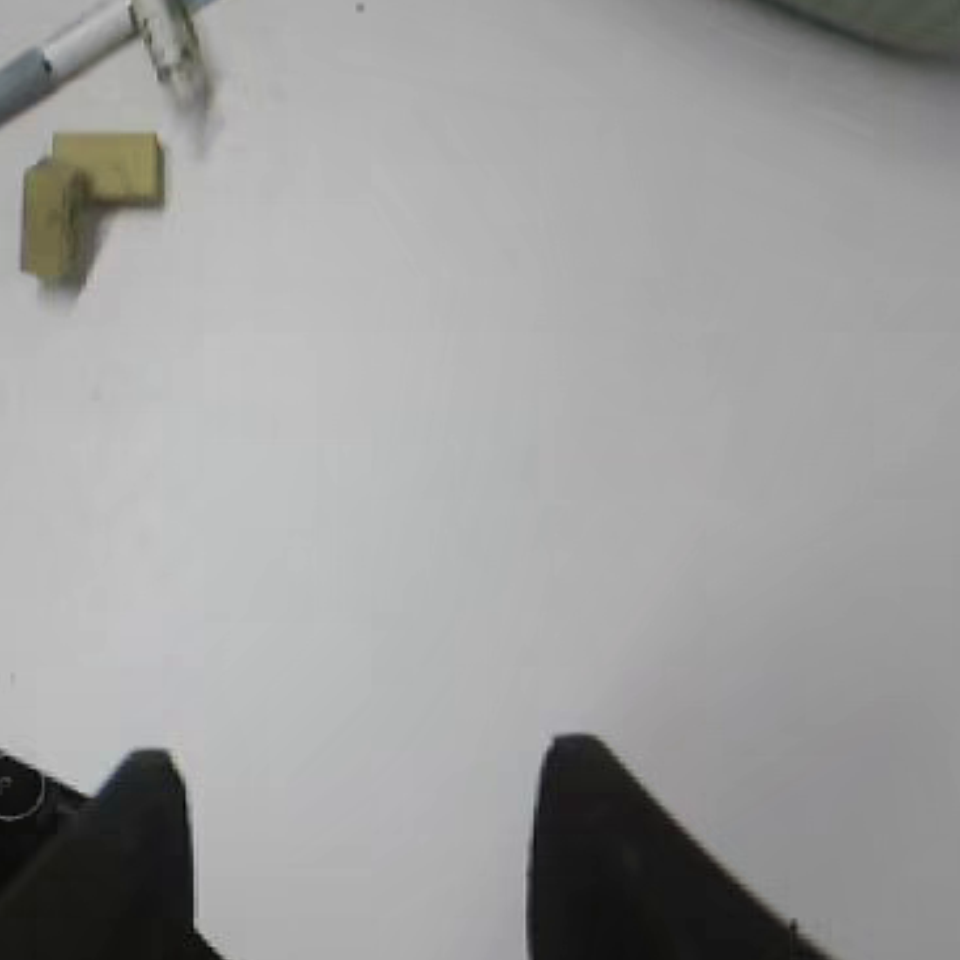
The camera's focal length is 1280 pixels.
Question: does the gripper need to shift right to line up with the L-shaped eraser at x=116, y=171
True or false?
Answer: false

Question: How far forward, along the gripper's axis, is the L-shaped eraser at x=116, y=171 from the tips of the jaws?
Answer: The L-shaped eraser at x=116, y=171 is 31.2 centimeters ahead.

